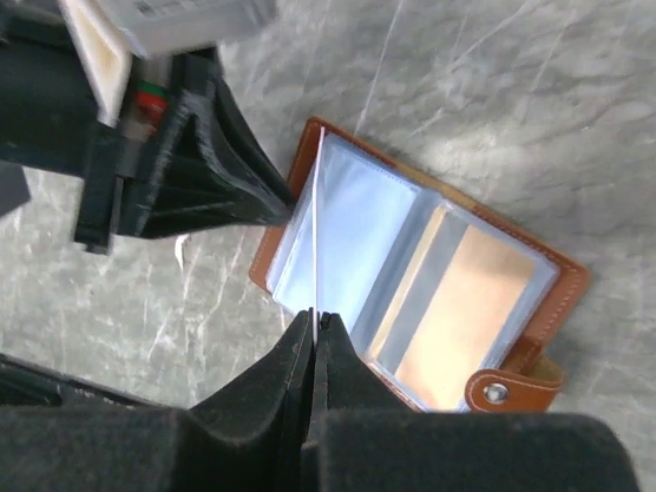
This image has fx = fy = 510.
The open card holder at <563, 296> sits 21.8 cm from the camera.
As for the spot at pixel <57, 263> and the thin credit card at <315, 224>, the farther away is the spot at pixel <57, 263>.
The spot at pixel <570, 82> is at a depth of 21.2 cm.
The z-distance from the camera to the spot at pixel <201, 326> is 34.0 cm.
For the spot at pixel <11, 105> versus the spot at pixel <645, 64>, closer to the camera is the spot at pixel <11, 105>.
